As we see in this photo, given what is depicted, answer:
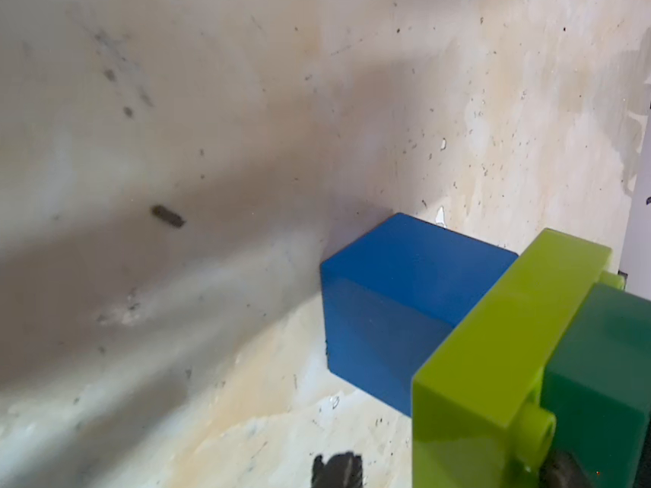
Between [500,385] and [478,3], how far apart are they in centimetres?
11.3

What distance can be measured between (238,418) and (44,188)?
0.205 ft

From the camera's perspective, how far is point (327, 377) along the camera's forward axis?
0.141 m

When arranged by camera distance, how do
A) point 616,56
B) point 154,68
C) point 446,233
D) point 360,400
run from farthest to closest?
point 616,56 > point 360,400 > point 446,233 > point 154,68

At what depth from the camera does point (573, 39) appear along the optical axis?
22.9 centimetres

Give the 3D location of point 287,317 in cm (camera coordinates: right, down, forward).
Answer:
(-0.7, 1.5, 12.2)

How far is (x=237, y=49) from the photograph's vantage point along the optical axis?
92 millimetres

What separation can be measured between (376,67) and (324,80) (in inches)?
0.73

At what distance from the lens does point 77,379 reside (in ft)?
0.294

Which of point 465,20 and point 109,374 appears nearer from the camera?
point 109,374

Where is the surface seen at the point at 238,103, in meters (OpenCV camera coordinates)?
(-0.015, -0.024, 0.095)

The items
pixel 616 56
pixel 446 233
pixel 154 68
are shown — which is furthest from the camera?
pixel 616 56

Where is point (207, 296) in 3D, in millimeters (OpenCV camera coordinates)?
(-21, 9, 103)

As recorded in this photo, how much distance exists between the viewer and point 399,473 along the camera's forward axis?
0.198 metres

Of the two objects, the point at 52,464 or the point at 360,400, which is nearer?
the point at 52,464

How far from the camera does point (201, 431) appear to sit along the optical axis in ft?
0.369

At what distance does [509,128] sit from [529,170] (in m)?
0.042

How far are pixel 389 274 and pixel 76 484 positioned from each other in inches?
2.60

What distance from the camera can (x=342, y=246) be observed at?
13.0cm

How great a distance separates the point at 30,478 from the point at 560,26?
22.8 centimetres

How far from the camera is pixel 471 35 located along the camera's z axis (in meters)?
0.151

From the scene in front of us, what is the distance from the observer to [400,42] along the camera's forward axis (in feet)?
0.410
